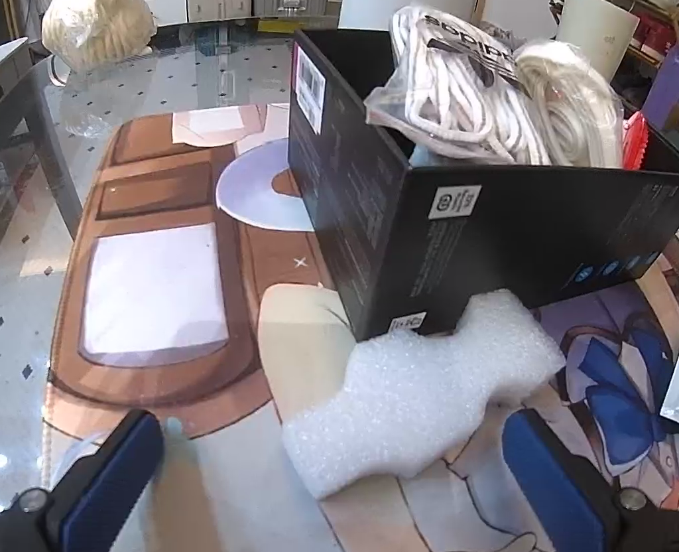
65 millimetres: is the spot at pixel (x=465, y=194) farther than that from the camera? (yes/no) Yes
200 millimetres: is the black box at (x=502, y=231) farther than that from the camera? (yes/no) No
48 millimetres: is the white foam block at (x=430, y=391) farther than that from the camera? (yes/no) Yes
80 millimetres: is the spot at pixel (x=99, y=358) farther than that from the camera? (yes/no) Yes
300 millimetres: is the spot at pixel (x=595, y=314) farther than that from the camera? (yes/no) No
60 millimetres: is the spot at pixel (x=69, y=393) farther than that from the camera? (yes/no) Yes
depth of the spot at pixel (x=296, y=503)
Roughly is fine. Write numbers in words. One hundred four millimetres
